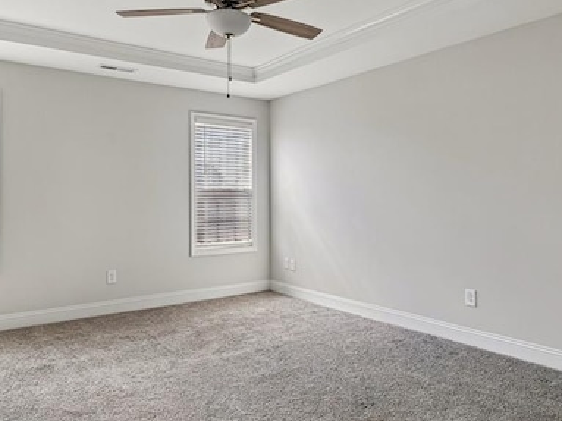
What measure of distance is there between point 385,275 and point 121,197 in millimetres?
2732

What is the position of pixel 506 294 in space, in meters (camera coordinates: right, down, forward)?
(1.68, 0.62, 3.69)

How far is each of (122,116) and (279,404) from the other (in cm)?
338

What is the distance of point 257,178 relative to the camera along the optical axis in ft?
19.7

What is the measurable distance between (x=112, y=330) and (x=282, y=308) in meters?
1.69

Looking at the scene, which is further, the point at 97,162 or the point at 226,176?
the point at 226,176

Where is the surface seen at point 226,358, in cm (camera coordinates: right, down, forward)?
(-40, 108, 363)

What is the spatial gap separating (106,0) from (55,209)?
2.12 m

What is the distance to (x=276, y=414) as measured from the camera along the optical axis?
2715 mm

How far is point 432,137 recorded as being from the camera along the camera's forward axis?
4183 mm

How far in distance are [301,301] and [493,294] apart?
2.25 m

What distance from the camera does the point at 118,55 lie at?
170 inches

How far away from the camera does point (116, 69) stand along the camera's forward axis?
462cm

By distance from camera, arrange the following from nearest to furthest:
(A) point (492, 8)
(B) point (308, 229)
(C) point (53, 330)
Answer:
(A) point (492, 8) → (C) point (53, 330) → (B) point (308, 229)

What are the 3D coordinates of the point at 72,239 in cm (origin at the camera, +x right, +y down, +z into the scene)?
(-199, 28, 473)

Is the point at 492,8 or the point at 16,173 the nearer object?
the point at 492,8

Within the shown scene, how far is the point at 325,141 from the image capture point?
528 centimetres

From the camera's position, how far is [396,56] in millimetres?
4256

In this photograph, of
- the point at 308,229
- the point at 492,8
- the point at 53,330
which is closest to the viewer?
the point at 492,8

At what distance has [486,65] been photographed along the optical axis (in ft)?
12.3

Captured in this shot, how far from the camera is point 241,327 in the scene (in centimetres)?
444

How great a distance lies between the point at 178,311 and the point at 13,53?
279 centimetres
